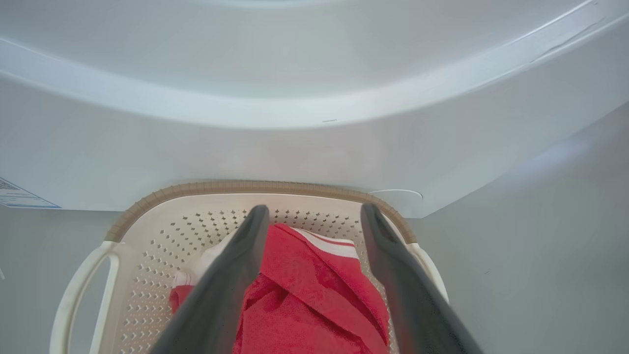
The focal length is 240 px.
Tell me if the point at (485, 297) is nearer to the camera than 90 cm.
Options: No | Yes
Yes
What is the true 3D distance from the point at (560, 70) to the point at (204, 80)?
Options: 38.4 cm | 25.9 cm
25.9 cm
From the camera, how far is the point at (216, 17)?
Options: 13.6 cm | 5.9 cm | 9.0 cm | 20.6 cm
13.6 cm
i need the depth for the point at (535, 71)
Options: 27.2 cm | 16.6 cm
16.6 cm
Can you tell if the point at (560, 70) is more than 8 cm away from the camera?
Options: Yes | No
Yes
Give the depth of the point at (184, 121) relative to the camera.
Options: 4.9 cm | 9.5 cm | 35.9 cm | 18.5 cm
18.5 cm
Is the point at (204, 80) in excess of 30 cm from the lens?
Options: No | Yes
No
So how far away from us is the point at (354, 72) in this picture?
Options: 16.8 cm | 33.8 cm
16.8 cm
